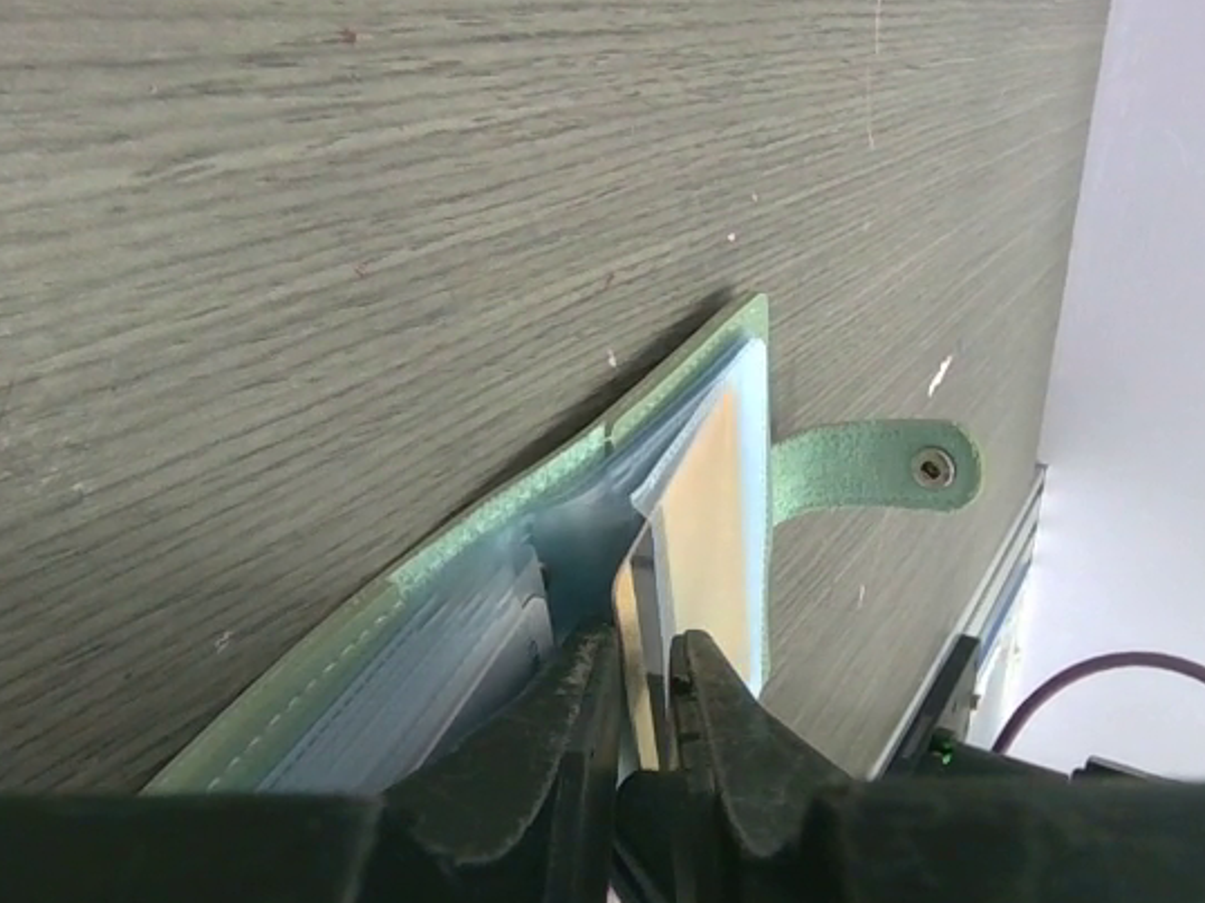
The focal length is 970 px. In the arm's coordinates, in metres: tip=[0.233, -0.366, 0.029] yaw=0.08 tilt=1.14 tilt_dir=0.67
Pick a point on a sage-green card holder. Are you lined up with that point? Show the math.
Sage-green card holder: at (290, 695)
Going straight down, the gripper lands at: (552, 621)
Offset right in the picture ≈ -0.053 m
Offset up in the picture ≈ 0.013 m (as if seen from straight overhead; perspective puts the point's pixel below the landing spot)
Picture right, in the arm's axes = (cos(yaw), sin(yaw)) = (cos(0.08), sin(0.08)) = (0.997, 0.080)
Picture up, in the arm's axes = (-sin(yaw), cos(yaw)) = (-0.080, 0.997)
Move = offset right * picture right + offset up * picture up = -0.053 * (0.997, 0.080) + 0.013 * (-0.080, 0.997) = (-0.054, 0.009) m
New position = tip + move = (0.233, -0.366) + (-0.054, 0.009) = (0.179, -0.357) m
Distance to move = sqrt((-0.054)^2 + 0.009^2) = 0.055 m
Lined up (within 0.02 m)? 0.055 >= 0.02, so no
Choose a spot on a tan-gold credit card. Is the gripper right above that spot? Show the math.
Tan-gold credit card: at (720, 494)
Going straight down, the gripper lands at: (552, 621)
Offset right in the picture ≈ 0.040 m
Offset up in the picture ≈ 0.013 m
Picture right, in the arm's axes = (cos(yaw), sin(yaw)) = (cos(0.08), sin(0.08)) = (0.997, 0.080)
Picture up, in the arm's axes = (-sin(yaw), cos(yaw)) = (-0.080, 0.997)
Move = offset right * picture right + offset up * picture up = 0.040 * (0.997, 0.080) + 0.013 * (-0.080, 0.997) = (0.039, 0.016) m
New position = tip + move = (0.233, -0.366) + (0.039, 0.016) = (0.272, -0.350) m
Distance to move = sqrt(0.039^2 + 0.016^2) = 0.042 m
Lined up (within 0.02 m)? 0.042 >= 0.02, so no
